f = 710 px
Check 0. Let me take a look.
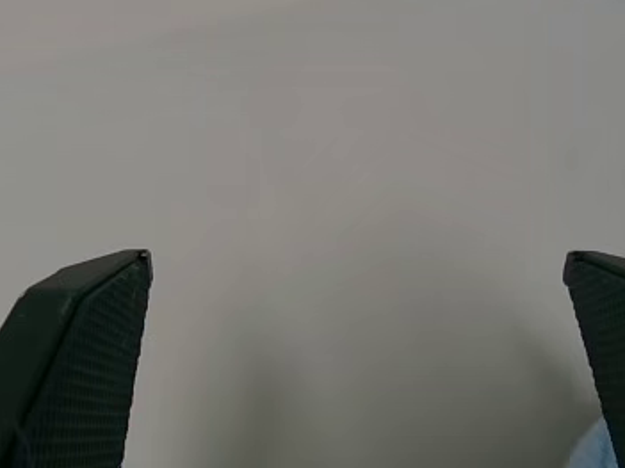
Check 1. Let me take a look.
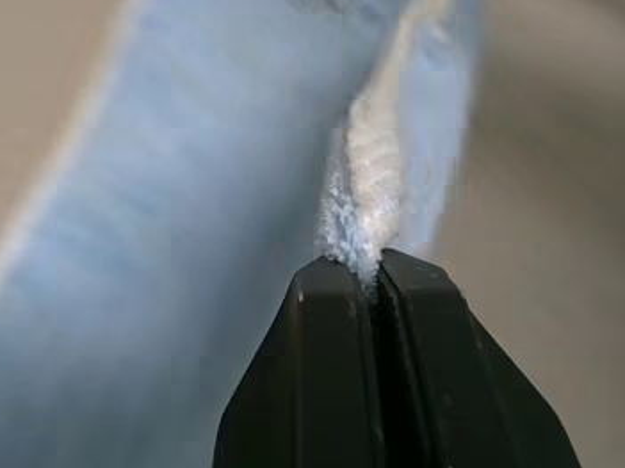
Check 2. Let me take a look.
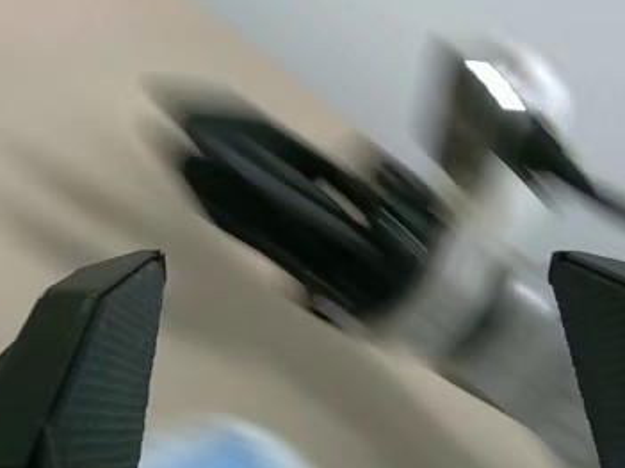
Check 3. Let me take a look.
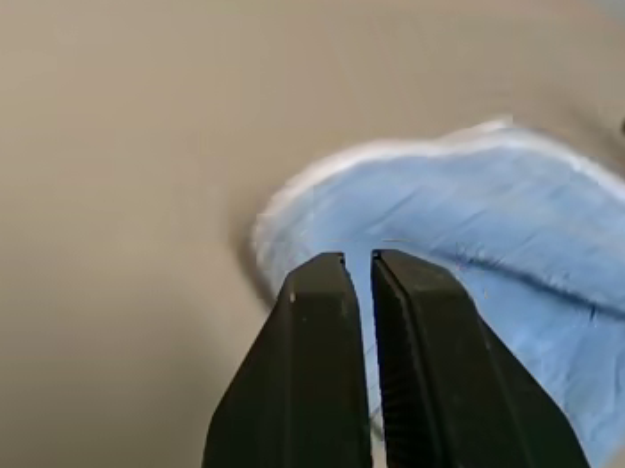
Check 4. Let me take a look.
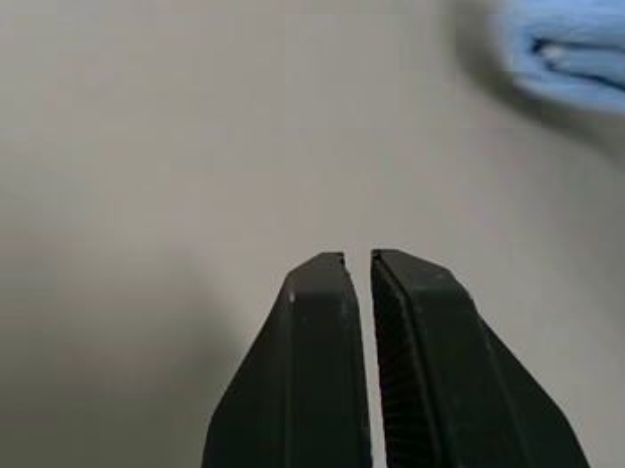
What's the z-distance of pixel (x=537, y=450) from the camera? roughly 0.064 m
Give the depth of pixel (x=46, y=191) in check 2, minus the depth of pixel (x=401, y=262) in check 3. 0.255 m
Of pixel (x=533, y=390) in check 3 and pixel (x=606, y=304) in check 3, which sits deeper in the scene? pixel (x=606, y=304) in check 3
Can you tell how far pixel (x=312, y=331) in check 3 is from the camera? roughly 0.073 m
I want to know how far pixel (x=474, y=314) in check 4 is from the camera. roughly 0.076 m
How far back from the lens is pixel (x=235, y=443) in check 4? roughly 0.064 m
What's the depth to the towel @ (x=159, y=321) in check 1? roughly 0.237 m
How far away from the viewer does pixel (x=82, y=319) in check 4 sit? roughly 0.155 m
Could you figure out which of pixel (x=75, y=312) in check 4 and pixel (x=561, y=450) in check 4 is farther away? pixel (x=75, y=312) in check 4
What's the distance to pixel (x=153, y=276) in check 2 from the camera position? roughly 0.100 m
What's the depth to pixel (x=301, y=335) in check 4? roughly 0.073 m
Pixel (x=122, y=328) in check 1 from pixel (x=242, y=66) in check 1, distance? roughly 0.165 m
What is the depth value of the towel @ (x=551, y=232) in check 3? roughly 0.232 m
